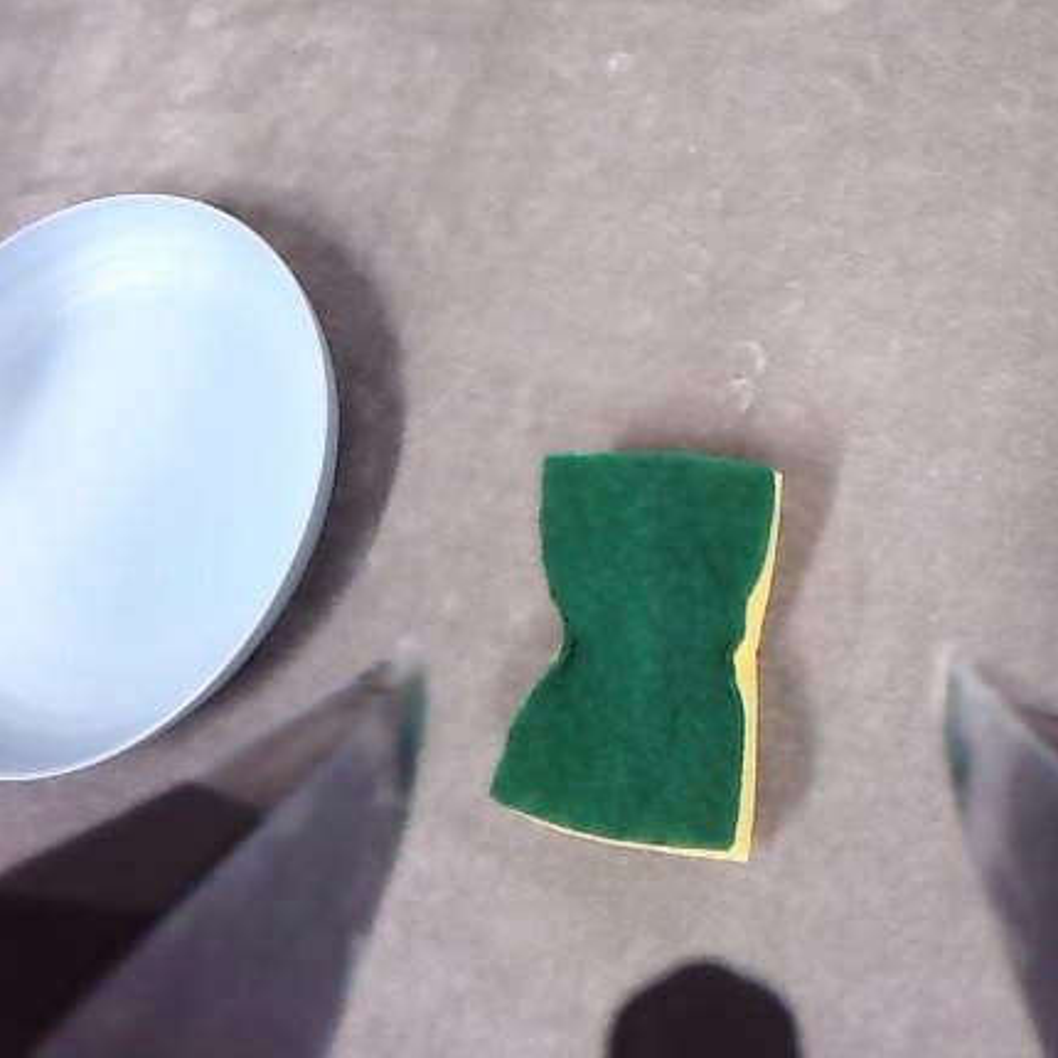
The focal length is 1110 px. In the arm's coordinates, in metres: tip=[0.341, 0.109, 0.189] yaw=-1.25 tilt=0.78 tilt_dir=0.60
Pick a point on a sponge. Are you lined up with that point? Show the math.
Sponge: at (631, 744)
Where the gripper would land if lowered straight down: (857, 798)
Gap right in the picture ≈ -0.051 m
Gap up in the picture ≈ 0.011 m
Picture right, in the arm's axes = (cos(yaw), sin(yaw)) = (cos(-1.25), sin(-1.25)) = (0.315, -0.949)
Picture up, in the arm's axes = (-sin(yaw), cos(yaw)) = (0.949, 0.315)
Move = gap right × picture right + gap up × picture up = -0.051 × (0.315, -0.949) + 0.011 × (0.949, 0.315) = (-0.006, 0.052) m
Target = tip + move = (0.341, 0.109) + (-0.006, 0.052) = (0.335, 0.161) m
Distance to move = √((-0.006)² + 0.052²) = 0.052 m
Lined up (within 0.02 m)? 0.052 ≥ 0.02, so no
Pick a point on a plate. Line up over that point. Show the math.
Plate: at (111, 417)
Where the gripper would land if lowered straight down: (857, 798)
Gap right in the picture ≈ -0.251 m
Gap up in the picture ≈ 0.131 m
Picture right, in the arm's axes = (cos(yaw), sin(yaw)) = (cos(-1.25), sin(-1.25)) = (0.315, -0.949)
Picture up, in the arm's axes = (-sin(yaw), cos(yaw)) = (0.949, 0.315)
Move = gap right × picture right + gap up × picture up = -0.251 × (0.315, -0.949) + 0.131 × (0.949, 0.315) = (0.045, 0.279) m
Target = tip + move = (0.341, 0.109) + (0.045, 0.279) = (0.386, 0.388) m
Distance to move = √(0.045² + 0.279²) = 0.283 m
Lined up already (within 0.02 m)? 0.283 ≥ 0.02, so no
